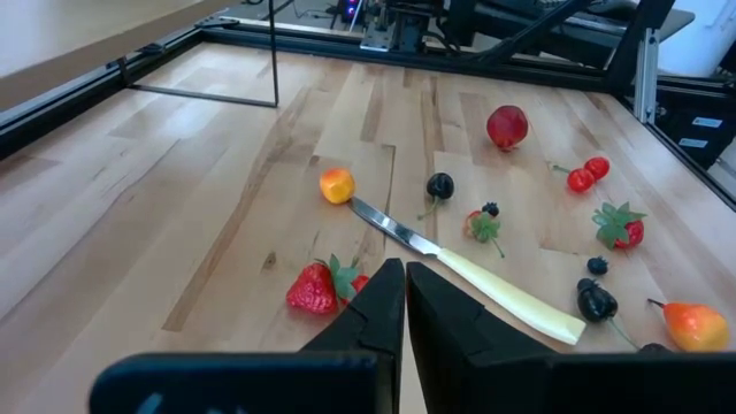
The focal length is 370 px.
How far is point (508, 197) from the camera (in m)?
0.37
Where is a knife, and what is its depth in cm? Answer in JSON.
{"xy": [547, 320], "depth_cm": 24.5}
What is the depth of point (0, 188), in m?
0.31
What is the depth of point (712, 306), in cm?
28.2
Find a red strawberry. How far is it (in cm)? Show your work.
Pixel: (311, 294)
Edge pixels: (311, 265), (311, 311)
Size in the image = 311 - 265 = 46 px
Real size ≈ 2.9 cm
Distance = focal length · real size / size in the image = 370 · 2.9 / 46 = 23.3 cm
